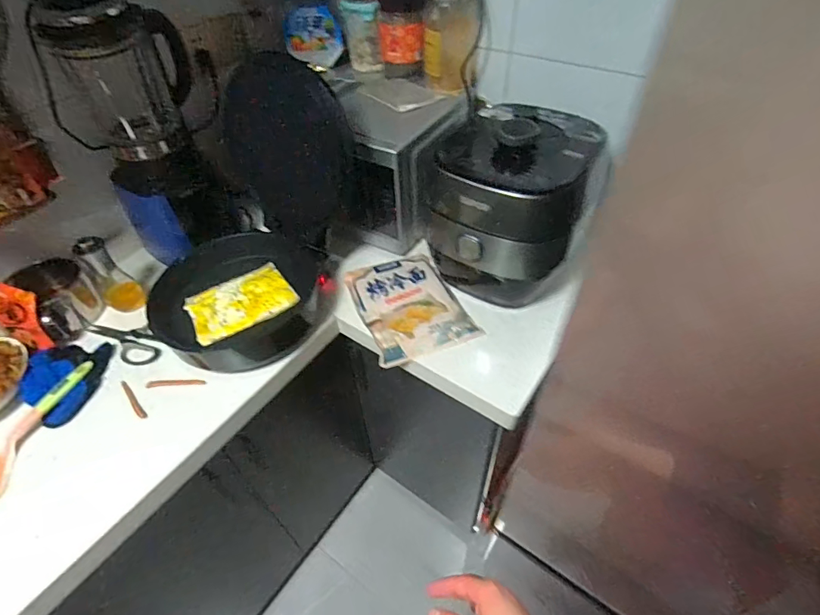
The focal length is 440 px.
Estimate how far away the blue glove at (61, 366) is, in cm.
74.4
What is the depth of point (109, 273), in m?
0.804
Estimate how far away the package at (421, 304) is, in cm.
86.3
